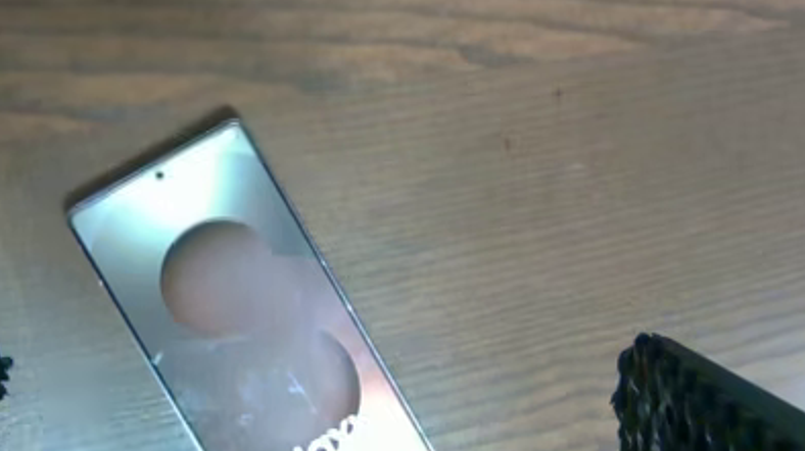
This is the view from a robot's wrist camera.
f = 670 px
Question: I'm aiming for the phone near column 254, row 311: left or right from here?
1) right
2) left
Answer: 2) left

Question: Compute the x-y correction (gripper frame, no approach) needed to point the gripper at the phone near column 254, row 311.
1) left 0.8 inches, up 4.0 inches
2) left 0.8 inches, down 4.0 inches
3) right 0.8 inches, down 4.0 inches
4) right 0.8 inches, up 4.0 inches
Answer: 2) left 0.8 inches, down 4.0 inches

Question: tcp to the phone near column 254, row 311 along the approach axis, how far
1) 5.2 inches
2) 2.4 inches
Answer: 1) 5.2 inches

